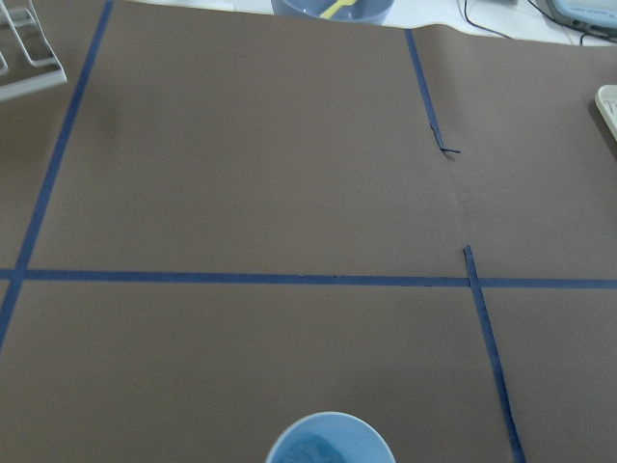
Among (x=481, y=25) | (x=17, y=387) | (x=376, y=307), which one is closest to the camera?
(x=17, y=387)

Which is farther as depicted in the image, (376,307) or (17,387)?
(376,307)

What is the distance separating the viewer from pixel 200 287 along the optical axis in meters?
0.380

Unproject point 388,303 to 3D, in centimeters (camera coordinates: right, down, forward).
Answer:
(7.1, 6.2, 40.0)

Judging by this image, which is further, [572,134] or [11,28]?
[572,134]

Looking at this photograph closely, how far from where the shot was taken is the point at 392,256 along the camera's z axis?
1.397 feet

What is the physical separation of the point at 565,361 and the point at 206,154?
0.387 meters

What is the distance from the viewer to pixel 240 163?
454 mm

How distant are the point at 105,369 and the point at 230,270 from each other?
123 mm

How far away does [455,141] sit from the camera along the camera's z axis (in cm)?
51.8

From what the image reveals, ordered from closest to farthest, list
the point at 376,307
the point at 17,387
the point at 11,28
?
the point at 17,387, the point at 376,307, the point at 11,28

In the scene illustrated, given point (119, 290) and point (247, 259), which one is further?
point (247, 259)

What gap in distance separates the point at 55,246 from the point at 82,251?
23 mm

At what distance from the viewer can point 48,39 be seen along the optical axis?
50.1 centimetres

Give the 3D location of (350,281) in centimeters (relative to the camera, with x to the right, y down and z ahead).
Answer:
(3.7, 4.3, 40.5)

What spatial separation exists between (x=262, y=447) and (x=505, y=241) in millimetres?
305

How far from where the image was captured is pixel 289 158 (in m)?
0.467

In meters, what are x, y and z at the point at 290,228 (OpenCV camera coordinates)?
(-0.017, -0.006, 0.424)

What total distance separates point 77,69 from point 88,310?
280 mm

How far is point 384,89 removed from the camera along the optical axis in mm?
545

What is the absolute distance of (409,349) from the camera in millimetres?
380

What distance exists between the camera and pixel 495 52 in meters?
0.620

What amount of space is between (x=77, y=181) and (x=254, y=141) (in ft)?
0.572
